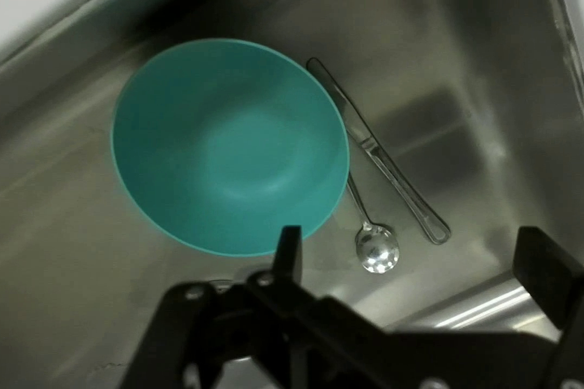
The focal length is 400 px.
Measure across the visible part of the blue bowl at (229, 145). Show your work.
Real span: about 17.6 cm
Edges: (146, 63), (314, 231)
Apparent span = sqrt((314 - 146)^2 + (231 - 63)^2) = 238 px
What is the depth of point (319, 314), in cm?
9.2
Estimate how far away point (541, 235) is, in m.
0.144
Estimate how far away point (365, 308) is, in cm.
45.2
